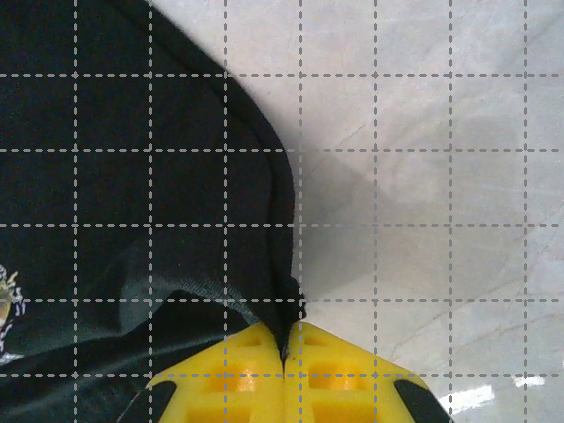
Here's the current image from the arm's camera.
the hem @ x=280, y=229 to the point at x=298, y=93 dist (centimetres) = 5.7
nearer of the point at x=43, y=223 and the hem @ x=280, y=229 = hem @ x=280, y=229
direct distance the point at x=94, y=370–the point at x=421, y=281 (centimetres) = 20.9
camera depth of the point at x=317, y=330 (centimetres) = 8.5
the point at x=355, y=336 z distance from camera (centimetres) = 14.9
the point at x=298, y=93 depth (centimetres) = 14.3
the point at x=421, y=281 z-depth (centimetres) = 13.3
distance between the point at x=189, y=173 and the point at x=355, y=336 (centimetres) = 10.9
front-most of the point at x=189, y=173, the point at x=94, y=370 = point at x=189, y=173
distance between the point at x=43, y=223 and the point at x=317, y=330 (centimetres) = 22.1
